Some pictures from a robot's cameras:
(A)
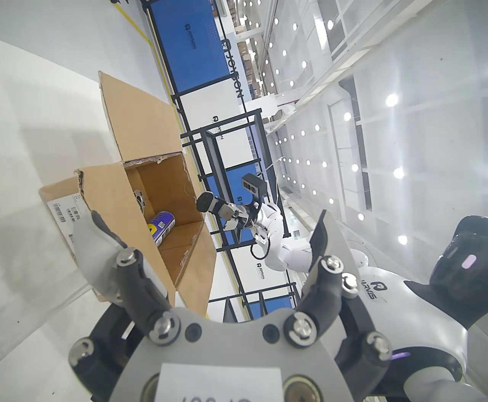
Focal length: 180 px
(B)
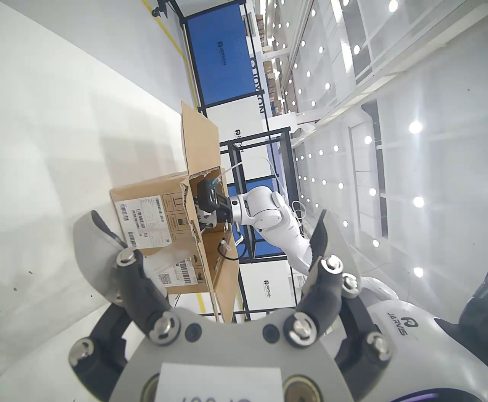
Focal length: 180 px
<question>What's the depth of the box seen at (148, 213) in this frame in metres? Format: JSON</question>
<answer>{"result_m": 0.34}</answer>
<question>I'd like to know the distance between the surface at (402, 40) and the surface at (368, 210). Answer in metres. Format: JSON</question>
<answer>{"result_m": 3.46}</answer>
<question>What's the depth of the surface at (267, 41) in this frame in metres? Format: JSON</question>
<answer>{"result_m": 4.44}</answer>
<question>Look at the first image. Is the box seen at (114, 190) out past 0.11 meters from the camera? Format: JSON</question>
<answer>{"result": true}</answer>
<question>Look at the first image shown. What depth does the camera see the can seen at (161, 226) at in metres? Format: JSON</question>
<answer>{"result_m": 0.51}</answer>
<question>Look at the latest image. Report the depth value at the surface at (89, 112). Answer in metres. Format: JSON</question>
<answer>{"result_m": 0.32}</answer>
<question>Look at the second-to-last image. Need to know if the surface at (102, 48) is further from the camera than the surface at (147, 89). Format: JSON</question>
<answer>{"result": false}</answer>
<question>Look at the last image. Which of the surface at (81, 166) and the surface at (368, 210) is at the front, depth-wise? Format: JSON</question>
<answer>{"result": "surface at (81, 166)"}</answer>
